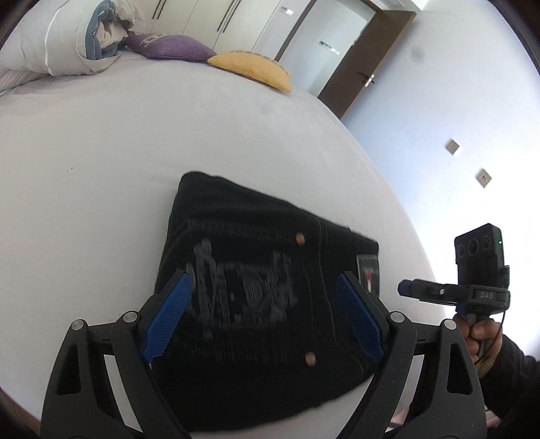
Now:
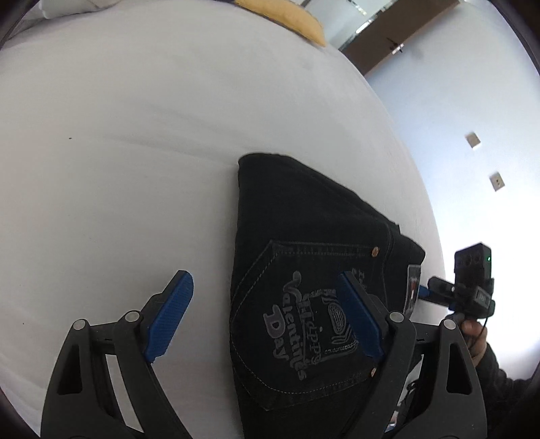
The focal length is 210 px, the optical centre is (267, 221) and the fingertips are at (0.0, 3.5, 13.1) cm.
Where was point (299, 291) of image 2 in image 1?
[214, 261]
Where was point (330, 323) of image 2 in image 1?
[244, 295]
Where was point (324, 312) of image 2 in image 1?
[239, 284]
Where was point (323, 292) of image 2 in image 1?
[238, 265]
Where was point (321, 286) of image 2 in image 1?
[235, 259]
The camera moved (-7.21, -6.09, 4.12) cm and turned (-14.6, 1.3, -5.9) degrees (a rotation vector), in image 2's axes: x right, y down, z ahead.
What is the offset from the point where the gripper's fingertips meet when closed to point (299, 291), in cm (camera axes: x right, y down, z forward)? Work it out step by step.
Match in image 1: (214, 261)
Lens distortion: small
Without the rotation = (214, 261) rotated by (14.6, -1.3, 5.9) degrees = (209, 201)
Shift in x = 209 - 299 = -90 px
Pixels from centre = 209 - 267 = -58 px
Depth = (focal length * move right - pixels from centre * move ahead) / shift = (210 * (-7.21) - (-58) * 4.12) / (-90) = (-1514.1 - (-238.96)) / (-90) = -1275.14 / (-90) = 14.2 cm
Right of the camera ~ 2.3 cm
Down from the camera ~ 5.0 cm
Offset = (right, down, depth) - fingertips = (2.3, 5.0, 14.2) - (0.0, 3.5, 13.1) = (2.3, 1.5, 1.1) cm
Is that point where the fingertips would close? maybe
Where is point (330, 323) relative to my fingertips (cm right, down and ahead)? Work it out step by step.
Match in image 1: (244, 295)
Lens distortion: too large to triangulate
Depth ~ 13.6 cm
Right of the camera ~ 4.6 cm
Down from the camera ~ 7.5 cm
Offset = (right, down, depth) - fingertips = (4.6, 7.5, 13.6) - (0.0, 3.5, 13.1) = (4.6, 4.0, 0.5) cm
Is that point where the fingertips would close? no
